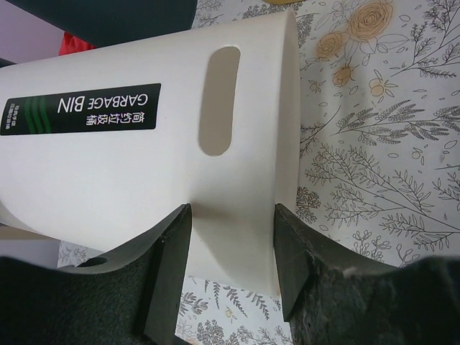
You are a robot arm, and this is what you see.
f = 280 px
Operator: What is the depth gap between the gripper fingertips and the white container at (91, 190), along the approach direction only?
Robot: 2.0 centimeters
Operator: What's the sideways correction so the jaws line up with the white container?
Options: left 8.5 centimeters | right 8.5 centimeters
Robot: left 8.5 centimeters
